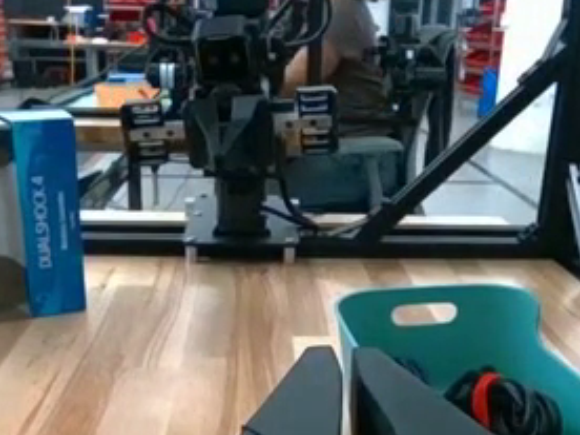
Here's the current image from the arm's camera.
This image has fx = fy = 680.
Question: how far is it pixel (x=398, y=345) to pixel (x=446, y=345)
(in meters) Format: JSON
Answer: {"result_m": 0.035}

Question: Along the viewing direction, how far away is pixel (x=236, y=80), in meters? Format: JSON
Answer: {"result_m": 0.592}

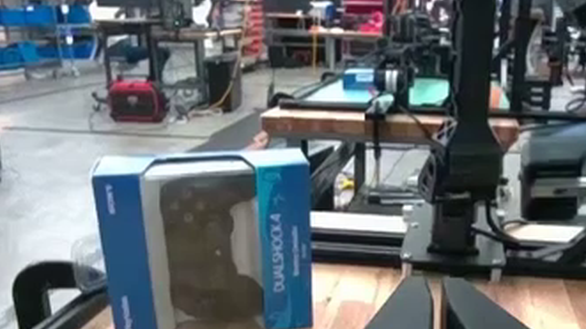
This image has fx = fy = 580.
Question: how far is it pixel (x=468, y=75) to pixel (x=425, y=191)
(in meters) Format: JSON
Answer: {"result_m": 0.154}

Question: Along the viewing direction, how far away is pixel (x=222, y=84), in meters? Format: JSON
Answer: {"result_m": 4.974}

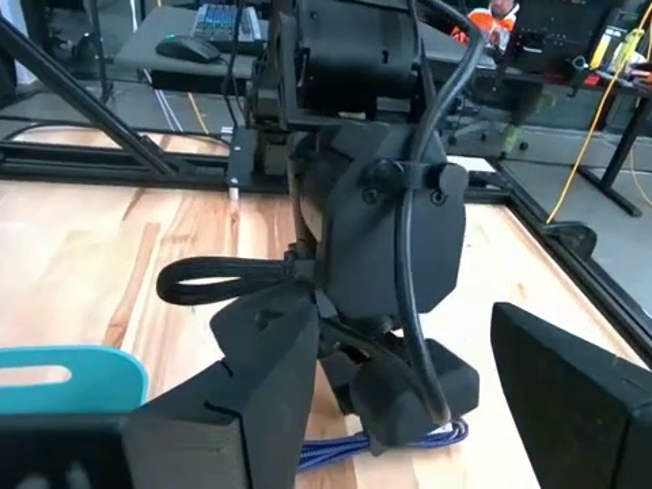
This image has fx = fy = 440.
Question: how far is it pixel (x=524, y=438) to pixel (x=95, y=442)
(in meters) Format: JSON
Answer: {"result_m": 0.079}

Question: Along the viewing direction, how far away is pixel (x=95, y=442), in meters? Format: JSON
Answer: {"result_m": 0.036}

